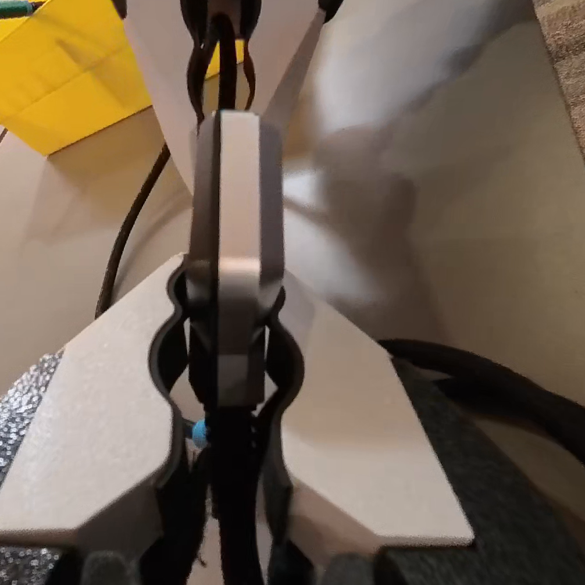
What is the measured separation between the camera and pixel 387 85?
0.252m

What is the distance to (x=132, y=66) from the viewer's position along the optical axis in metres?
0.354

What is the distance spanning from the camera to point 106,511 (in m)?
0.061

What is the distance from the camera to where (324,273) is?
20.0 cm

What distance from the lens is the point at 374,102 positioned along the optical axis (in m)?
0.249

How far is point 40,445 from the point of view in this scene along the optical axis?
0.226 feet

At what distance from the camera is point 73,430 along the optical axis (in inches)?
2.85

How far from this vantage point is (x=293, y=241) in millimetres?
218

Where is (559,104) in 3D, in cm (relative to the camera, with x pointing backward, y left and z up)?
(-19.4, -9.5, 6.8)

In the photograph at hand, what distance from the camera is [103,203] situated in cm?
33.6
